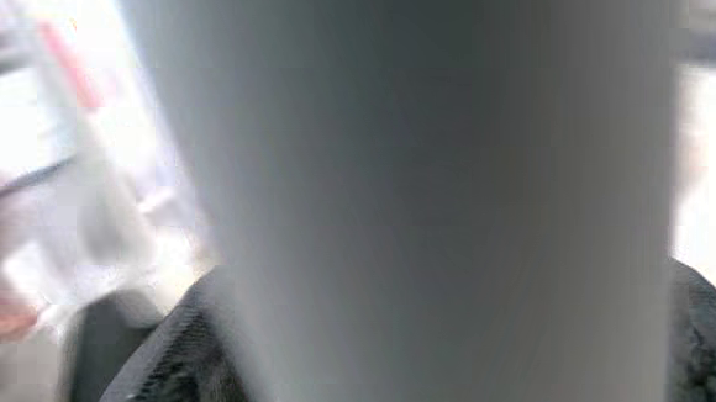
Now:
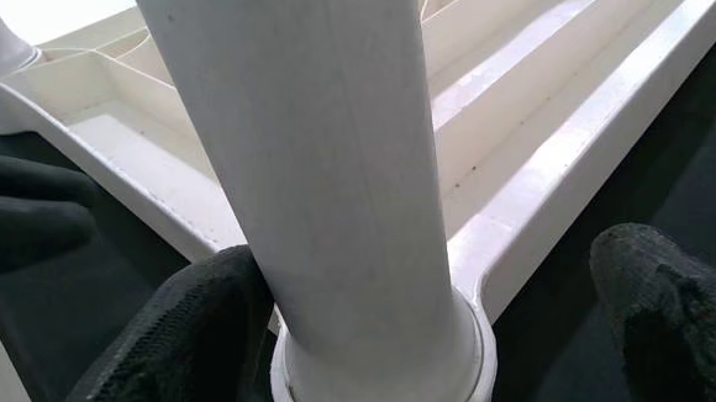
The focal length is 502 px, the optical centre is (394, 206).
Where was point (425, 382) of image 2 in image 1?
out of view
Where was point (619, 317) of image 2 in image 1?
on the gripper
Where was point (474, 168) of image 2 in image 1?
out of view
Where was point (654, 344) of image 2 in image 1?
on the gripper
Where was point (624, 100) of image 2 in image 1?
out of view
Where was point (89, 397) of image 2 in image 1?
on the gripper
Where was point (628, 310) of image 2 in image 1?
on the gripper
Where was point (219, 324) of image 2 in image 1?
on the gripper
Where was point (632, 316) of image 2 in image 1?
on the gripper
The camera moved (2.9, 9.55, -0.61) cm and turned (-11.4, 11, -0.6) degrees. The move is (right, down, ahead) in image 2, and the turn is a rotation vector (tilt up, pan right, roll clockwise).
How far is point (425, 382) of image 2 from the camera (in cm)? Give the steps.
Same point in image 1: out of view, so can't triangulate
Depth by eye ≈ 9.2 cm
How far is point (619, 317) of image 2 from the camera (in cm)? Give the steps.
Same point in image 1: it moves with the camera, so can't triangulate
Depth by eye ≈ 8.4 cm
